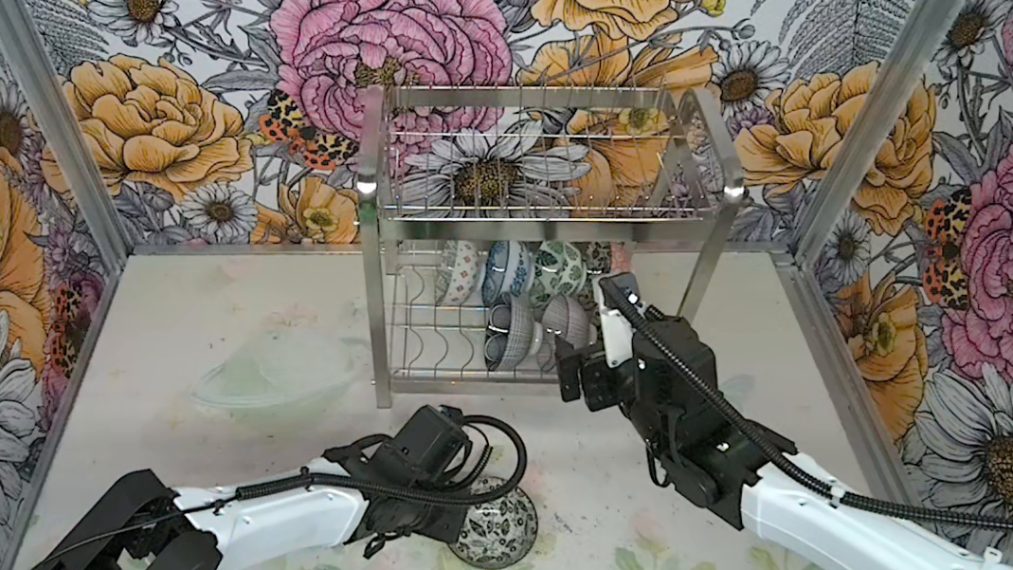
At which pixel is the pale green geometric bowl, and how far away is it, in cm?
(460, 255), 104.0 cm
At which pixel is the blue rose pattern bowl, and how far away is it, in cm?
(494, 257), 114.4 cm
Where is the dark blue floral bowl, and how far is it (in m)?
(497, 316), 1.061 m
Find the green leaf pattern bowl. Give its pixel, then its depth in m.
(563, 269), 1.043 m
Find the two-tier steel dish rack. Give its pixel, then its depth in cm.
(497, 211), 122.1 cm
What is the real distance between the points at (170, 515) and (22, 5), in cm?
76.5
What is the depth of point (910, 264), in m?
1.023
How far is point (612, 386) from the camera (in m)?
0.727
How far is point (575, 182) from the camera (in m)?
1.174
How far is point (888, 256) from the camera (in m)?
1.067
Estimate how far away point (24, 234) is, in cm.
98.3
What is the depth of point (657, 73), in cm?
102.4
